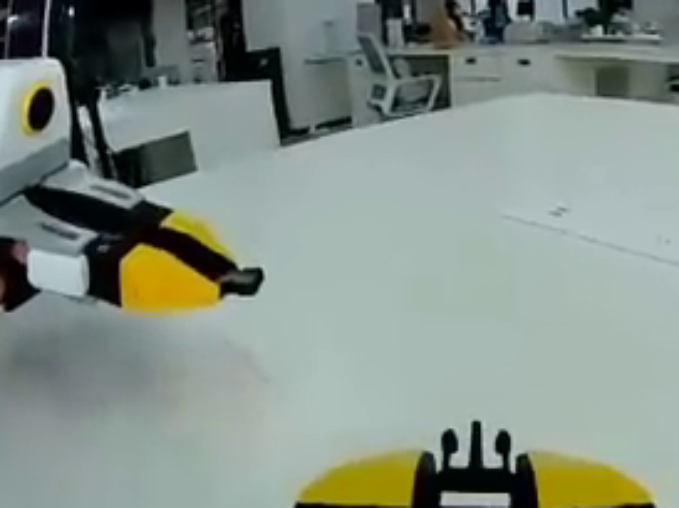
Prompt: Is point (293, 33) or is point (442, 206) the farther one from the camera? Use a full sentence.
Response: In terms of distance to the camera, between point (293, 33) and point (442, 206) the larger belongs to point (293, 33).

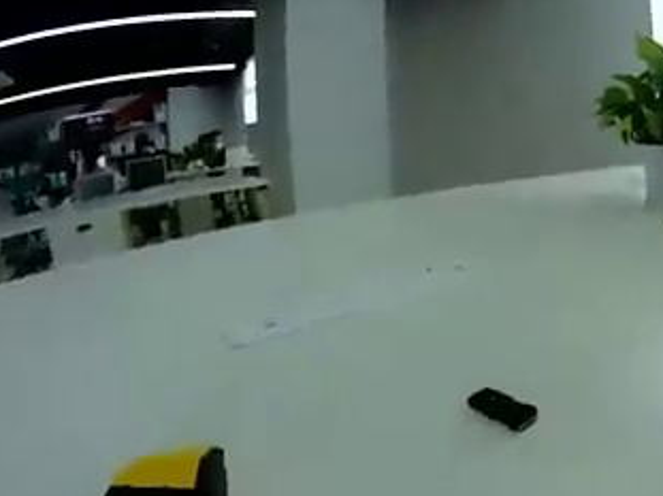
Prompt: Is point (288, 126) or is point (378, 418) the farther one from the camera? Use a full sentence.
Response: In terms of distance to the camera, between point (288, 126) and point (378, 418) the larger belongs to point (288, 126).

